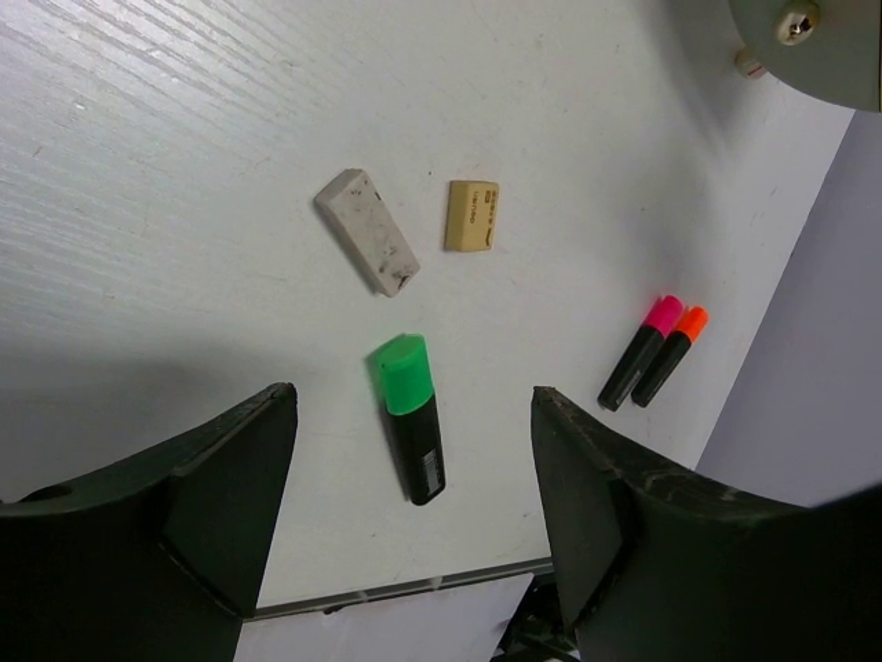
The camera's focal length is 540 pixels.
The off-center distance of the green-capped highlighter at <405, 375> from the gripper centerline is 0.7 cm left.
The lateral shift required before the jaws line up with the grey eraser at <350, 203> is 2.6 cm left.
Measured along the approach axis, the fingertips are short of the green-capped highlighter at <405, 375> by 6.4 cm.
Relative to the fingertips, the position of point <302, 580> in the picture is lower.
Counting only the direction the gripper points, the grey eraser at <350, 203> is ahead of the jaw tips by 8.9 cm.
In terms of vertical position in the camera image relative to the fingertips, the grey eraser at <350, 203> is further up.
